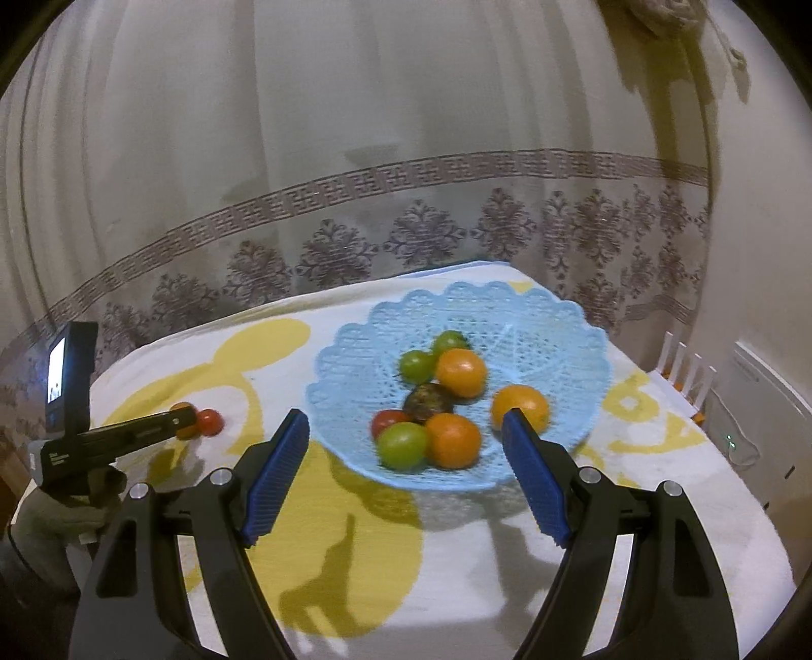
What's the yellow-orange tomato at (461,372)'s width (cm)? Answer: 3.9 centimetres
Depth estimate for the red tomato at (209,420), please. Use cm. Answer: 25.1 centimetres
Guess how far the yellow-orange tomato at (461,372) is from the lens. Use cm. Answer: 22.8 centimetres
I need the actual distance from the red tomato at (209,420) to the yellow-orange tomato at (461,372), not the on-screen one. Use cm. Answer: 23.7 centimetres
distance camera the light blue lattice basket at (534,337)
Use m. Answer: 0.255 metres
